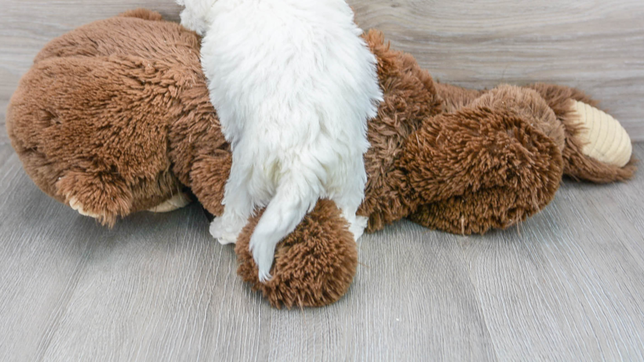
Edge to edge, the brown stuffed animal spans 0.29 metres.
Measured from the camera, the brown stuffed animal is 0.79 metres away.
Measured along its longest side, the brown stuffed animal is about 0.63 metres.
